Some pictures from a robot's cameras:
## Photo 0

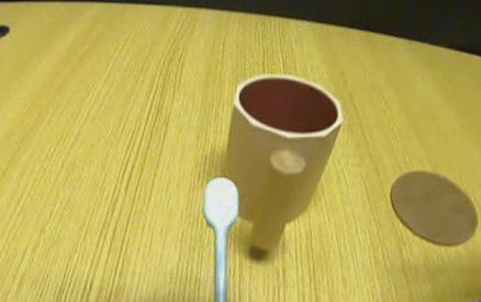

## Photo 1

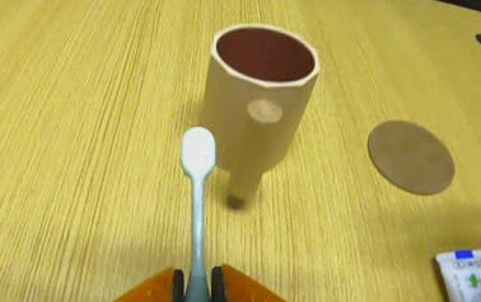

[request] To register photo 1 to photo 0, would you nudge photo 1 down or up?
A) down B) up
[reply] A
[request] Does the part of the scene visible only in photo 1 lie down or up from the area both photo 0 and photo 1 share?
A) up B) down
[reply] B
